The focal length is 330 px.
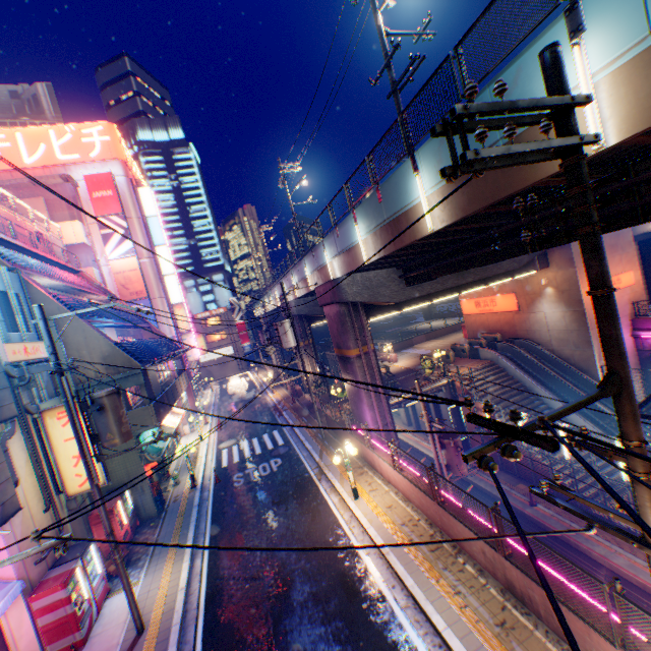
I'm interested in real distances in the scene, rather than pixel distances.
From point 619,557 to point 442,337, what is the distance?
94.4 ft

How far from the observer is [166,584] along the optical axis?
446 inches

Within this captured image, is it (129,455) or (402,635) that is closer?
(402,635)

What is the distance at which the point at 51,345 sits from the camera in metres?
9.12

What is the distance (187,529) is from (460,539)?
45.9 feet

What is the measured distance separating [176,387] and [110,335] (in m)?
5.72

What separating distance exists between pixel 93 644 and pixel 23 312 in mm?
11801

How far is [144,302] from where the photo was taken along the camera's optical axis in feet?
114

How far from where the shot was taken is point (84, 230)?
107 ft

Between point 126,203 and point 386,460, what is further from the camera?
point 126,203

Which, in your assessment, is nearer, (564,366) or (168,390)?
(168,390)

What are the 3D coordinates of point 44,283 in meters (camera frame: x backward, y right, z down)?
(-19.59, -16.93, -2.54)

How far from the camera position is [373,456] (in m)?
14.7

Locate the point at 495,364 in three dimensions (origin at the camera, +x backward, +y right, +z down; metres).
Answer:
(-25.81, 13.51, 3.11)

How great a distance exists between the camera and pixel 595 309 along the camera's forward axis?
377 centimetres

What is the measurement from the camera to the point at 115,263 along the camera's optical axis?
33906mm

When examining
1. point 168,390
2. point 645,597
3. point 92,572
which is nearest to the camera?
point 92,572

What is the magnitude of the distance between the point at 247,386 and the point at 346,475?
3332cm

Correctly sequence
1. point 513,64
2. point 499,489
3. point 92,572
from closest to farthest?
point 499,489 → point 513,64 → point 92,572

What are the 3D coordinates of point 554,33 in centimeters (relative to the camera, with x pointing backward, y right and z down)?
(-598, 421, -537)

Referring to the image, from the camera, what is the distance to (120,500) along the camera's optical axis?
14578mm

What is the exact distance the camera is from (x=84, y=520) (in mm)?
13133

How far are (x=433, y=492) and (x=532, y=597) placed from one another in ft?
10.6
